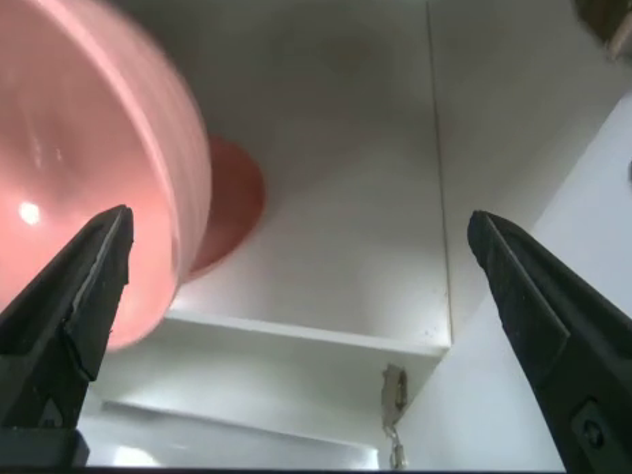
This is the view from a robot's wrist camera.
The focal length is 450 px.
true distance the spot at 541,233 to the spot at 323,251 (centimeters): 20
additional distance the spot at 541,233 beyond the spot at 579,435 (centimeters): 12
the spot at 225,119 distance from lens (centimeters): 49
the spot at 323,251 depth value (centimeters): 38
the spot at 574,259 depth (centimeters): 18
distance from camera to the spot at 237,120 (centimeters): 49
